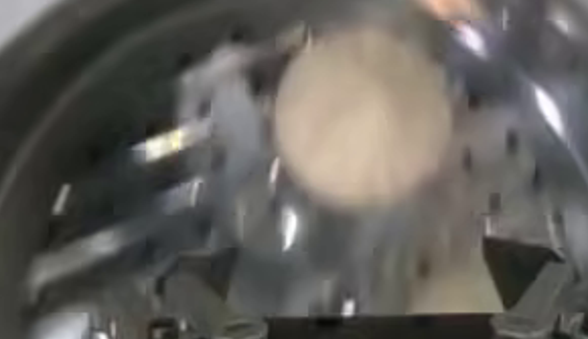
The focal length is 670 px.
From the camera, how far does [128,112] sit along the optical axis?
29.0 cm

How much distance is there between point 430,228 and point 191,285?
0.152 m

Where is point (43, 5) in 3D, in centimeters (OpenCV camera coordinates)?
(-16.1, -10.6, 43.6)

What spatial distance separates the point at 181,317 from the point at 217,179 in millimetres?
132

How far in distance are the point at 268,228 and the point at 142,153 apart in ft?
0.205

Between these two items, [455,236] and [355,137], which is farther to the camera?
[455,236]

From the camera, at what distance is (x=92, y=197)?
0.946 feet

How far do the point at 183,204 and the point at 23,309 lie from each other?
0.075 meters

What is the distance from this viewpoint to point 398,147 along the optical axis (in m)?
0.266

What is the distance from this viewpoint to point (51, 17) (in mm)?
230

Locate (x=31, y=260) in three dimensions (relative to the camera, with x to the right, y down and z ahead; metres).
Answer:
(-0.105, 0.036, 0.282)

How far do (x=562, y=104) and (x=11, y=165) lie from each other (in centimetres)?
22.5

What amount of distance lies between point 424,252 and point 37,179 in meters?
0.166

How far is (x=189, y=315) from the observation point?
0.166 m

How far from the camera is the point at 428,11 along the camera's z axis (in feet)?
0.884

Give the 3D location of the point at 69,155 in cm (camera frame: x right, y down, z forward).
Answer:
(-9.1, -0.6, 28.2)

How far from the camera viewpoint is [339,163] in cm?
27.3

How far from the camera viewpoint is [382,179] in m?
0.271

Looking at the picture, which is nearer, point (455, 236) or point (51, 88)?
point (51, 88)

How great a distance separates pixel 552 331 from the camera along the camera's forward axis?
15.9 cm
